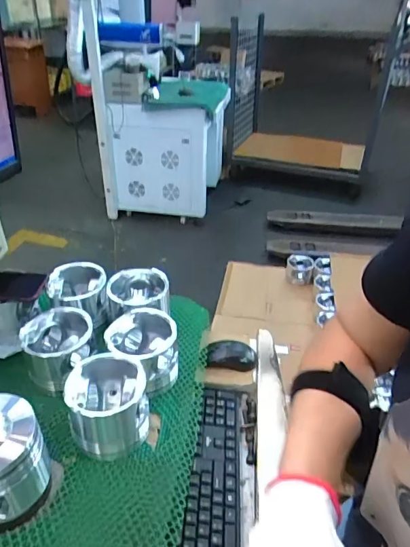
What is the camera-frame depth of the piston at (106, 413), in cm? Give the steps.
Edges: (106, 352), (106, 460)
Physical size across the view ~ 15.8 cm
Size in the image = 460 - 352 = 108 px
Focal length ~ 430 px
Depth = focal length * physical size / size in the image = 430 * 15.8 / 108 = 62.9 cm
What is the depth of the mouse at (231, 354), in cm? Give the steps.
Edges: (205, 352), (257, 359)
Physical size across the view ~ 10.2 cm
Size in the image = sqrt((257 - 205)**2 + (359 - 352)**2) = 52 px
Depth = focal length * physical size / size in the image = 430 * 10.2 / 52 = 84.3 cm
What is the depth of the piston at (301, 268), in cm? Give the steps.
Edges: (299, 254), (299, 285)
Physical size across the view ~ 13.5 cm
Size in the image = 285 - 254 = 31 px
Depth = focal length * physical size / size in the image = 430 * 13.5 / 31 = 187.3 cm
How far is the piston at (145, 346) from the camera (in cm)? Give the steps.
Edges: (149, 307), (149, 394)
Physical size across the view ~ 14.7 cm
Size in the image = 394 - 307 = 87 px
Depth = focal length * physical size / size in the image = 430 * 14.7 / 87 = 72.7 cm
